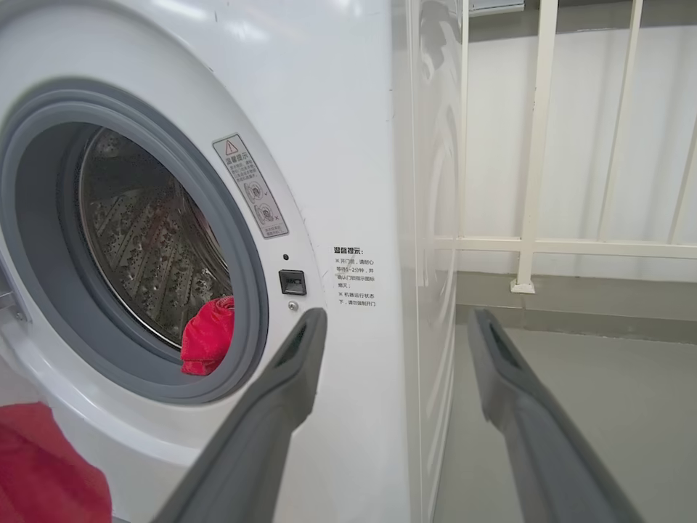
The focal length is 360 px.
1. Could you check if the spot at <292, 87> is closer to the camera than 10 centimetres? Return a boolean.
false
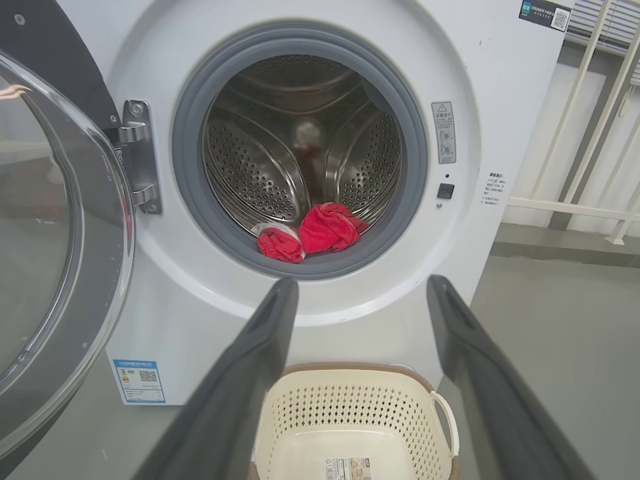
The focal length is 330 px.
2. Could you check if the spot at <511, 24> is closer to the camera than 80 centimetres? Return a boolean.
true
